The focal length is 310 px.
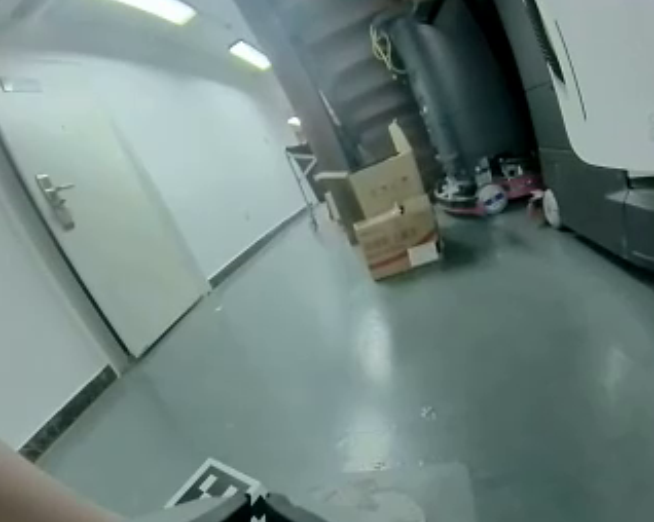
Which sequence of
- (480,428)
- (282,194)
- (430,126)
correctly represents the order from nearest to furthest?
(480,428) → (430,126) → (282,194)

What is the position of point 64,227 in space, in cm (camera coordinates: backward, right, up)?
(-129.9, -132.5, 25.5)

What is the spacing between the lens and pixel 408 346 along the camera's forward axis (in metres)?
0.74

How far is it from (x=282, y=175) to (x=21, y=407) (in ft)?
13.52

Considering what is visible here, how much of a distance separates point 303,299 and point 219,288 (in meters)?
1.20

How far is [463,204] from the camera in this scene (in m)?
1.48

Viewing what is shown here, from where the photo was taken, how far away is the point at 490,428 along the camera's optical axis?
1.437 feet

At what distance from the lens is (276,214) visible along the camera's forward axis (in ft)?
12.69

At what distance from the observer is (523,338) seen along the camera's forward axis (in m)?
0.61

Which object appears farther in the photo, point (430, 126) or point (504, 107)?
point (430, 126)

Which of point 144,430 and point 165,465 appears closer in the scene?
point 165,465

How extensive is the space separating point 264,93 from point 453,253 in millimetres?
4806

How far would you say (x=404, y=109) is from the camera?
2.42 meters

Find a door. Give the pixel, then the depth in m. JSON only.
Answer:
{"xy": [103, 227], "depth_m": 1.542}

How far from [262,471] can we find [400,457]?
0.26 m

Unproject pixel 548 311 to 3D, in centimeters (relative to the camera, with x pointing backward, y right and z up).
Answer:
(-66.2, 50.6, -8.8)

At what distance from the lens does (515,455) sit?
37.5 centimetres

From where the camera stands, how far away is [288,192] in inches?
177.79

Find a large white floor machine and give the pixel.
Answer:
[648, 21]
